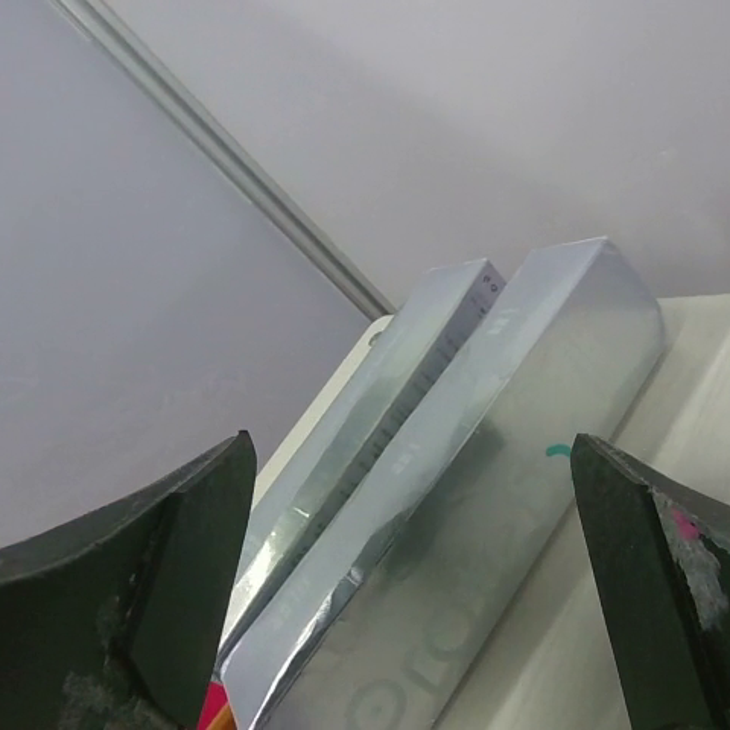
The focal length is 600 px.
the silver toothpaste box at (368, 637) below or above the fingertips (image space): below
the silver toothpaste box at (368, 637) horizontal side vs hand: left
